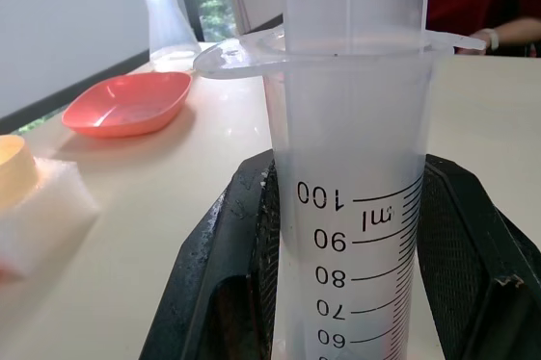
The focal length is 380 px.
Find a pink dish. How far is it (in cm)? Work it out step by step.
Location: (125, 106)
Opposite edges: (64, 113), (185, 98)
Size in the image = sqrt((185 - 64)**2 + (113 - 98)**2) = 122 px
Physical size ~ 15.5 cm
Depth = focal length * physical size / size in the image = 380 * 15.5 / 122 = 48.3 cm
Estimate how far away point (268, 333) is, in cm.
6.8
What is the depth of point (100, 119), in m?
0.51
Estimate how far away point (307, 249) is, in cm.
8.2
